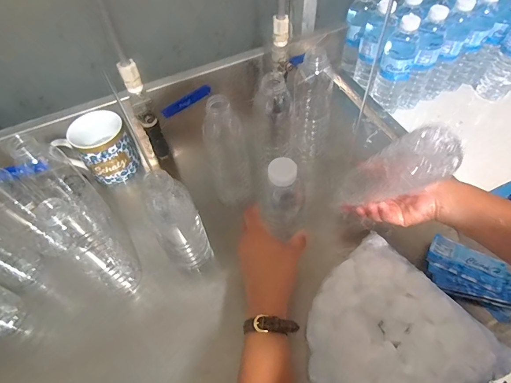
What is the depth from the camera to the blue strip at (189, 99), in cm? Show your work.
Opposite edges: (162, 115), (211, 87)
Actual size parallel to the image plane ≈ 8.6 cm
Size in the image = sqrt((211 - 162)^2 + (115 - 87)^2) = 56 px
Focal length ≈ 340 px
Distance = focal length * actual size / size in the image = 340 * 8.6 / 56 = 52.2 cm
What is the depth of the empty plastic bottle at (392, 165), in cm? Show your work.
Opposite edges: (336, 196), (460, 141)
Actual size parallel to the image plane ≈ 17.8 cm
Size in the image = sqrt((460 - 336)^2 + (196 - 141)^2) = 136 px
Distance = focal length * actual size / size in the image = 340 * 17.8 / 136 = 44.5 cm
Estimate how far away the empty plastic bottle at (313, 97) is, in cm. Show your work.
Opposite edges: (315, 47), (308, 160)
Actual size parallel to the image plane ≈ 19.1 cm
Size in the image = sqrt((315 - 308)^2 + (160 - 47)^2) = 113 px
Distance = focal length * actual size / size in the image = 340 * 19.1 / 113 = 57.5 cm
